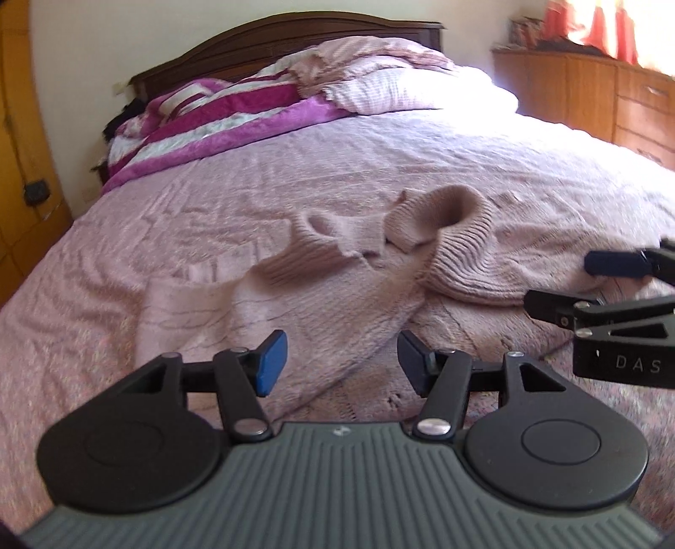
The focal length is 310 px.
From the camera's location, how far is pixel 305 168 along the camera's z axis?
1.942 feet

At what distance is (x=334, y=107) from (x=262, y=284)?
1.013 m

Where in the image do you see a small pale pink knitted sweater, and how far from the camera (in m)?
(338, 292), 0.212 m

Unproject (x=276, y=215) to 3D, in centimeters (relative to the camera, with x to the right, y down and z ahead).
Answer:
(-9.0, -6.0, 41.5)

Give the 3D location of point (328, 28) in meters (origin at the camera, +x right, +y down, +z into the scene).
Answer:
(-0.096, -1.450, 1.579)

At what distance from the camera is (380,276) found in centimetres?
21.7

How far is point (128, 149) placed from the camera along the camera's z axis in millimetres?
1391

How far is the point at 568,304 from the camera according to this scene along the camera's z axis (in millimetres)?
126

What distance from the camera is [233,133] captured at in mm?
1012

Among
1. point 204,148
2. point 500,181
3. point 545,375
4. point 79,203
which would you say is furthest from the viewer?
point 79,203

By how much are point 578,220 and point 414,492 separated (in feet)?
1.167

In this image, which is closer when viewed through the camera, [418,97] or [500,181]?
[500,181]

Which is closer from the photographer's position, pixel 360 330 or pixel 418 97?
pixel 360 330

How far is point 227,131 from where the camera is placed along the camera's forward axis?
1.015 meters

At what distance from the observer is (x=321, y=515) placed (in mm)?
38

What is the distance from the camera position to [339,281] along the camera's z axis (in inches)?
8.62

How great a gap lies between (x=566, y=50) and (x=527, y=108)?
565 millimetres

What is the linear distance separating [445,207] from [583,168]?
0.472m
